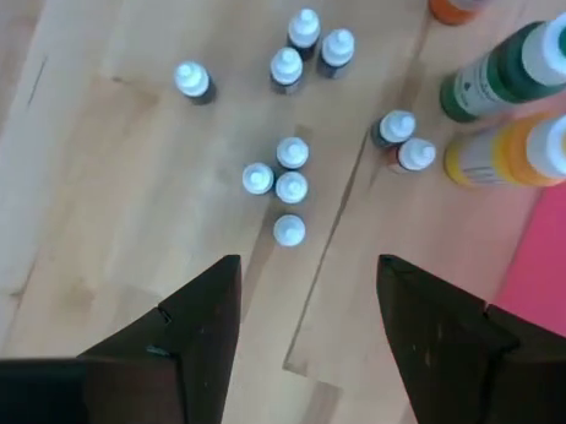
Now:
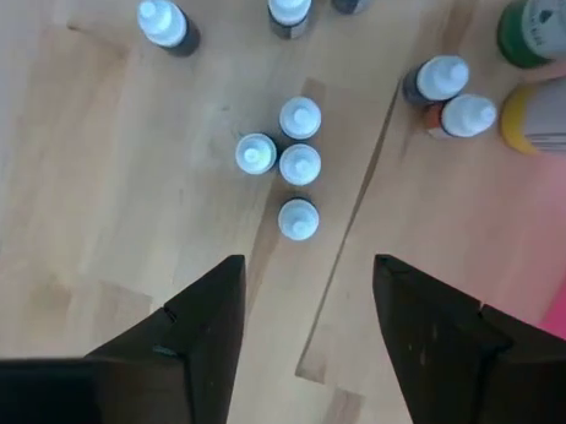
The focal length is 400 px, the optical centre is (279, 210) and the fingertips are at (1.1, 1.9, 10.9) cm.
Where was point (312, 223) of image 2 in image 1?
[300, 234]
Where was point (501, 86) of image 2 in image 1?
[443, 135]
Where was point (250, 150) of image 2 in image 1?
[255, 173]
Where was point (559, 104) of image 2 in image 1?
[482, 149]
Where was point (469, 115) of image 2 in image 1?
[416, 153]
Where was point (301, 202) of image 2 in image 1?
[292, 217]
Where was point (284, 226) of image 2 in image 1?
[278, 235]
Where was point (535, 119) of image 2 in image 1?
[468, 159]
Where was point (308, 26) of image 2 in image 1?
[299, 86]
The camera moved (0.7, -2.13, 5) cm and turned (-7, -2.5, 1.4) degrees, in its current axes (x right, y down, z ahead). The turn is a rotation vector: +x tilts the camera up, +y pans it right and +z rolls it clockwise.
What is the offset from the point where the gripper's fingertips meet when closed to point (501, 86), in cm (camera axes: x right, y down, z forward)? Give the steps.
Match in image 1: (443, 135)
Lens distortion: small
With the camera's turn undone = (443, 135) rotated by (7, 2.5, -1.4) degrees = (467, 76)
Parallax in x = 467 − 501 = -34 px
Pixels from centre = 467 − 279 = 188 px
Depth = (focal length × move right − pixels from centre × move ahead) / parallax = (400 × 0.7 − 188 × 5) / (-34) = (280 − 940) / (-34) = -660 / (-34) = 19.4 cm
Right of the camera ≈ 10.9 cm
Down from the camera ≈ -6.1 cm
Offset = (right, down, depth) − fingertips = (10.9, -6.1, 19.4) − (1.1, 1.9, 10.9) = (9.8, -8.0, 8.5) cm
Between the fingers? no
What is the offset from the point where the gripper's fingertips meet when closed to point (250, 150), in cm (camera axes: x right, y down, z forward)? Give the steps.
Match in image 1: (255, 173)
Lens distortion: small
With the camera's turn undone = (255, 173) rotated by (7, 2.5, -1.4) degrees = (271, 123)
Parallax in y = 123 − 150 = -27 px
Pixels from centre = 123 − 210 = -87 px
Depth = (focal length × move down − pixels from centre × move ahead) / parallax = (400 × (-2.13) − (-87) × 5) / (-27) = (-852 − (-435)) / (-27) = -417 / (-27) = 15.4 cm
Right of the camera = (x − centre x) × depth / focal length = (250 − 279) × 15.4 / 400 = -1.1 cm
Down from the camera = (y − centre y) × depth / focal length = (150 − 210) × 15.4 / 400 = -2.3 cm
Offset = (right, down, depth) − fingertips = (-1.1, -2.3, 15.4) − (1.1, 1.9, 10.9) = (-2.2, -4.2, 4.5) cm
Between the fingers? no
